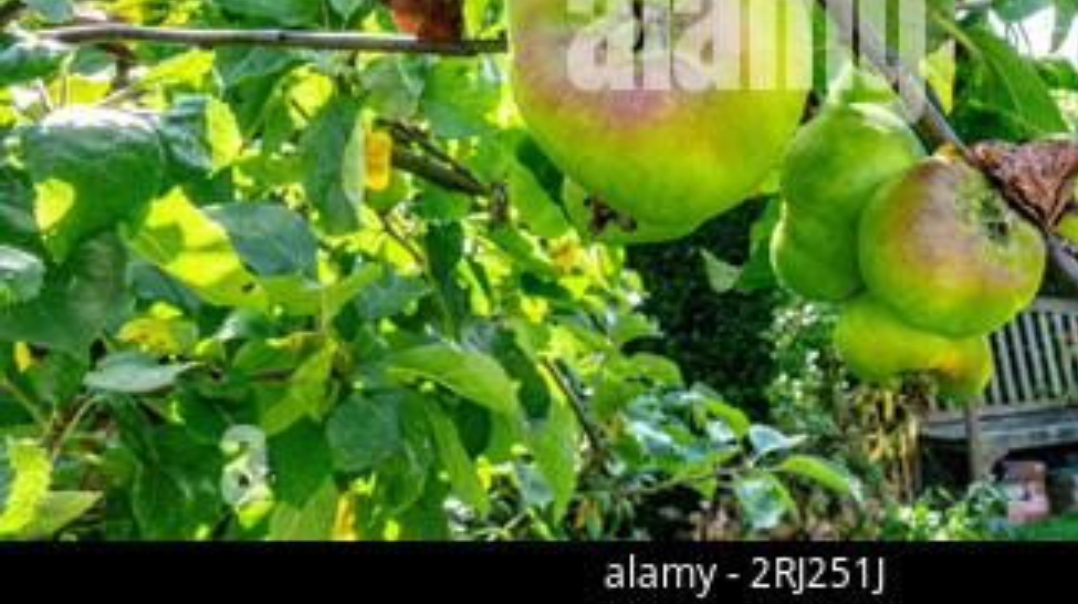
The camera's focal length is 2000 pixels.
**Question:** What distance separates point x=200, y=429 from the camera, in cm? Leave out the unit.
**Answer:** 79

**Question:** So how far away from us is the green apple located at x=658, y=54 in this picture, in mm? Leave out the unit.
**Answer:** 526

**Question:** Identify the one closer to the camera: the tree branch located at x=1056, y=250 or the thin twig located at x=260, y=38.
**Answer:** tree branch

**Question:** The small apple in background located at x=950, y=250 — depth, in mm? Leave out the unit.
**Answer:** 619

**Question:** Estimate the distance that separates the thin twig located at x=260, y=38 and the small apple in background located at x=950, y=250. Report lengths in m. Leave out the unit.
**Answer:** 0.26

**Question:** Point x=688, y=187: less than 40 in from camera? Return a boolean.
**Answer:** True

